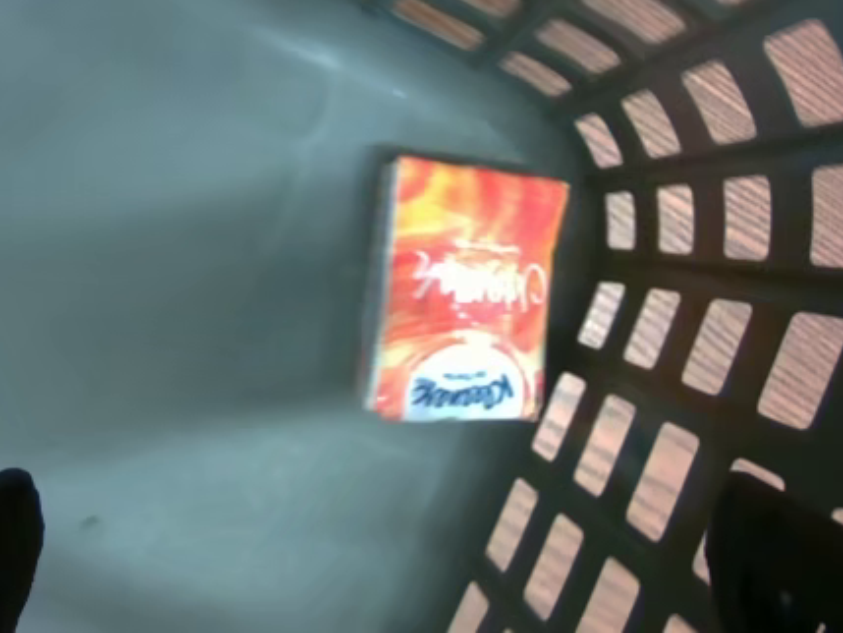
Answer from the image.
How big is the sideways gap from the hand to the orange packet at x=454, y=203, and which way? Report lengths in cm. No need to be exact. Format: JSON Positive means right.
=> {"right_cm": 3}
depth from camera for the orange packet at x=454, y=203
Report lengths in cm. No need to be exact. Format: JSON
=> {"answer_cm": 19}
